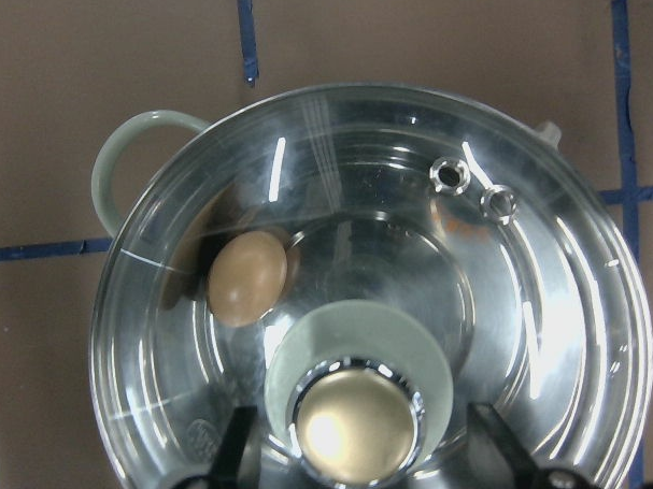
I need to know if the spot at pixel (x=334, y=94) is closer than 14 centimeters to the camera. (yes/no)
no
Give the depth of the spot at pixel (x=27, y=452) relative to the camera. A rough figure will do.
Depth: 38 centimeters.
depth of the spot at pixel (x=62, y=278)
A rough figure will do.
Maybe 37 centimeters.
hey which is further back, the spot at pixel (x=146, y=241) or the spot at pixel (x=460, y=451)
The spot at pixel (x=460, y=451) is the farther one.
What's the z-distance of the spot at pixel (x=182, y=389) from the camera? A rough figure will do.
I'd estimate 25 centimeters.
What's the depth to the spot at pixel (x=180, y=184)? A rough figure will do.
22 centimeters.
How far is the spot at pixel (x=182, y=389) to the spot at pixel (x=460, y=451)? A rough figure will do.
~16 centimeters
